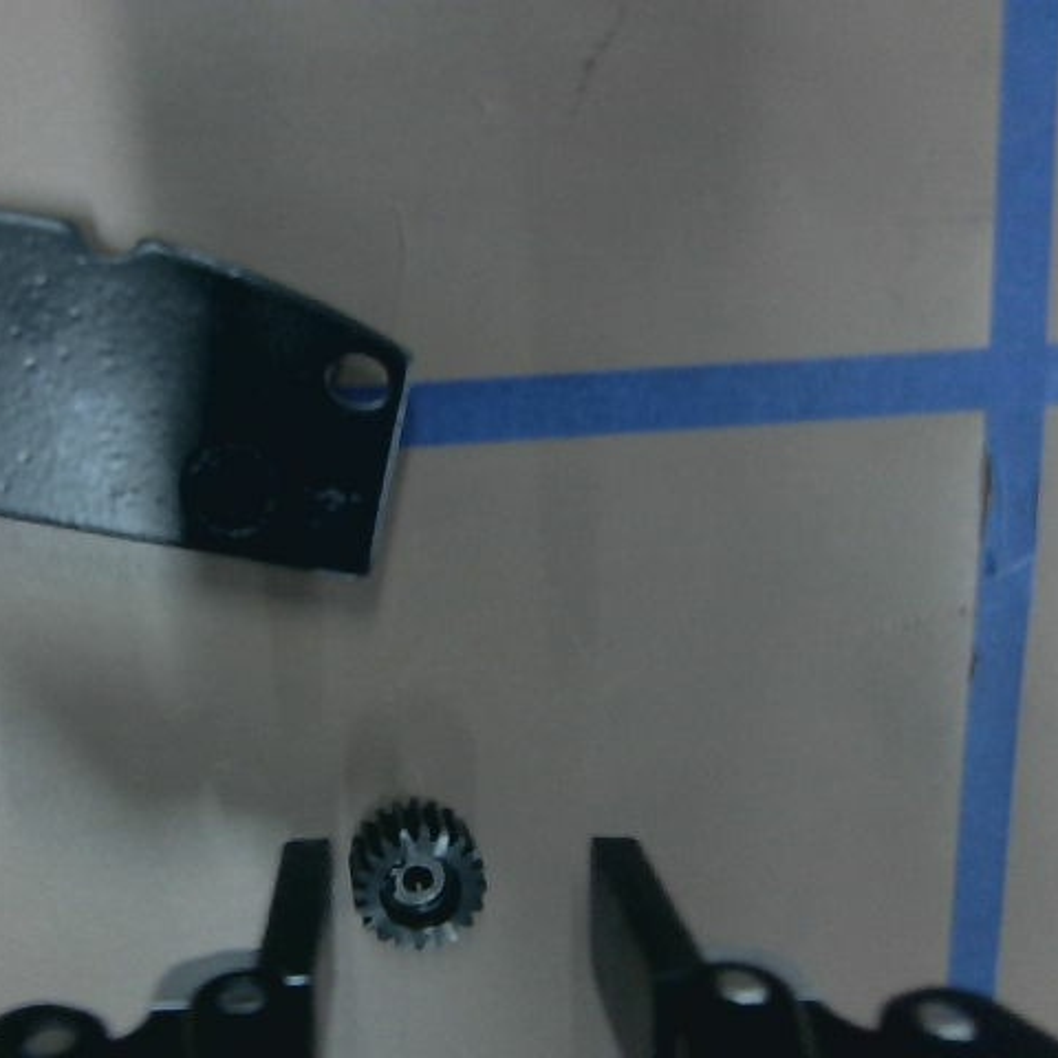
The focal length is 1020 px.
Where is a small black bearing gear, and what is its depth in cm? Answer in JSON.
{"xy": [415, 860], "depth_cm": 16.6}
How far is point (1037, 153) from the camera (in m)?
0.162
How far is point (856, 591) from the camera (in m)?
0.174
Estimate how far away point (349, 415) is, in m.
0.148
